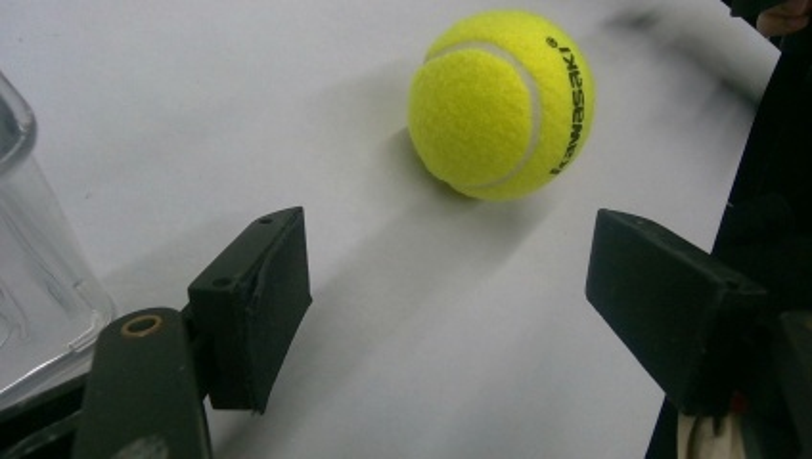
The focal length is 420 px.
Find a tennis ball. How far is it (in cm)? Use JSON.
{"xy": [502, 88], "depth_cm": 12.5}
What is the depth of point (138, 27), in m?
0.158
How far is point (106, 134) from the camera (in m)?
0.134
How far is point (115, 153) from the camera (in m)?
0.132
